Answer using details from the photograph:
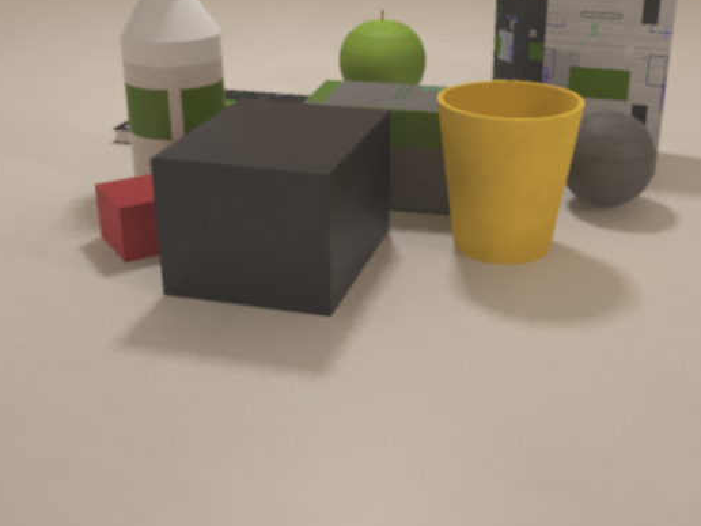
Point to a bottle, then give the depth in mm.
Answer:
(169, 61), 655 mm

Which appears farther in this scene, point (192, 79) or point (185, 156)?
point (192, 79)

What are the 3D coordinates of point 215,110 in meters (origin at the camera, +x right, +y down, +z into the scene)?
(-0.095, -0.108, 0.686)

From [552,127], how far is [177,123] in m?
0.267

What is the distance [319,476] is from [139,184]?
285mm

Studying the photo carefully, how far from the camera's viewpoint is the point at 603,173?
642mm

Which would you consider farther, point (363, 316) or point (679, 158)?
point (679, 158)

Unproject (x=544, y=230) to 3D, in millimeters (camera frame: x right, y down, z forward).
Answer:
(120, -20, 590)

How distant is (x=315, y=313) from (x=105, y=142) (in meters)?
0.364

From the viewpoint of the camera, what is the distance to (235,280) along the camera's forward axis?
0.543 metres

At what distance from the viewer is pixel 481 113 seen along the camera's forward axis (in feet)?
2.046

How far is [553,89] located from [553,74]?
130 mm

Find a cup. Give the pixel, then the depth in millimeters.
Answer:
(507, 165), 558 millimeters

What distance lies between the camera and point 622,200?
658 millimetres

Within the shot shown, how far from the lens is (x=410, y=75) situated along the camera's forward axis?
89.4 cm

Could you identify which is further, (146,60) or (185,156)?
(146,60)

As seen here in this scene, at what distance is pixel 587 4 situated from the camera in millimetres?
700

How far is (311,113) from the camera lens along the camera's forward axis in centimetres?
60.2

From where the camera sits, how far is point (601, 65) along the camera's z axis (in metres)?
0.715

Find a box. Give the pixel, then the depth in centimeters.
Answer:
(273, 204), 51.6 centimeters
